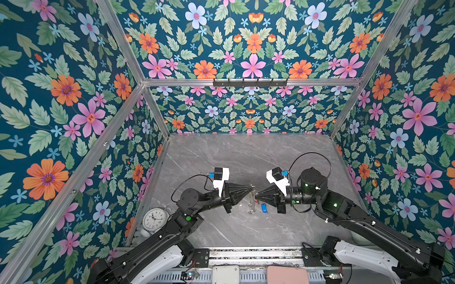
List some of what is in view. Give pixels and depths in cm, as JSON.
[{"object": "pink plastic box", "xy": [274, 273], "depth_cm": 70.2}, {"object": "white plastic box", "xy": [220, 273], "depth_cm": 70.5}]
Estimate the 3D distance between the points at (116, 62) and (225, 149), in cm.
70.7
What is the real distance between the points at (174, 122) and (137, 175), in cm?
41.8
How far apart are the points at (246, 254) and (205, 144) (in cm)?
70.1
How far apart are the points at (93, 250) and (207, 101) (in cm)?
87.1
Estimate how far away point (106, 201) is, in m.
0.741
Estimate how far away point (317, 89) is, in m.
1.005
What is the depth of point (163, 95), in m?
1.032
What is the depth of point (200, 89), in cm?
100.3
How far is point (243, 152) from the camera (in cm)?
113.3
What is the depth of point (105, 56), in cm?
72.6
